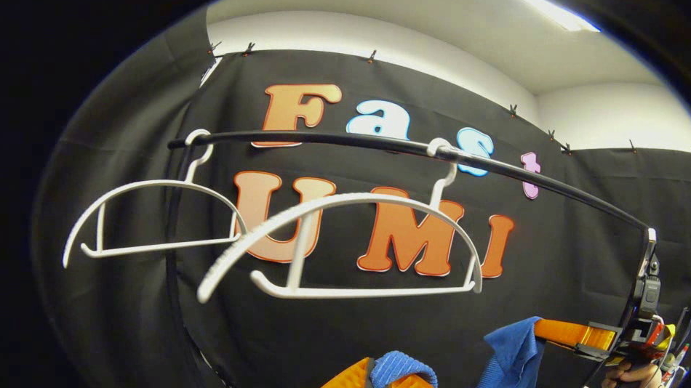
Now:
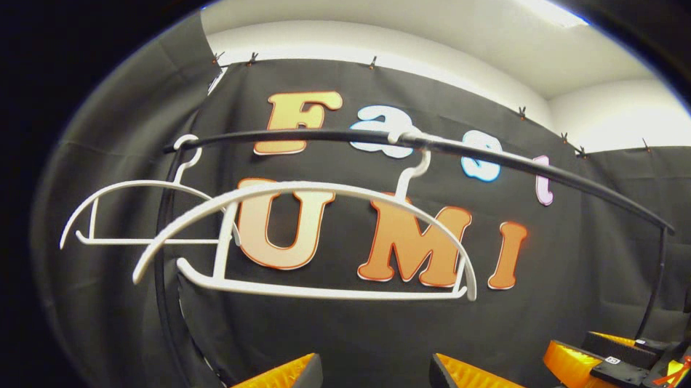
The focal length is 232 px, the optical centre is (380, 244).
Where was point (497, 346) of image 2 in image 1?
[488, 331]
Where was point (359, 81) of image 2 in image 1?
[358, 74]
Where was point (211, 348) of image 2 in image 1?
[208, 345]
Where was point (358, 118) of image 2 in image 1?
[357, 111]
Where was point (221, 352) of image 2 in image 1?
[218, 348]
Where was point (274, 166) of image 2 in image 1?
[272, 159]
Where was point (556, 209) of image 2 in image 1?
[541, 203]
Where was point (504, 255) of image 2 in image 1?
[492, 245]
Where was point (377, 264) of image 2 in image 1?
[375, 256]
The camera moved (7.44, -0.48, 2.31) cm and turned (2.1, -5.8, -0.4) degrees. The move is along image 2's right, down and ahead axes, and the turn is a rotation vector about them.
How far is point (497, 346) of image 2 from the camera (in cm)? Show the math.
Same point in image 1: (488, 331)
Lens distortion: too large to triangulate
Estimated depth ~ 80.7 cm
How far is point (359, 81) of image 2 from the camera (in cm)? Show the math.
Same point in image 1: (358, 74)
Lens distortion: too large to triangulate
Estimated depth ~ 72.0 cm
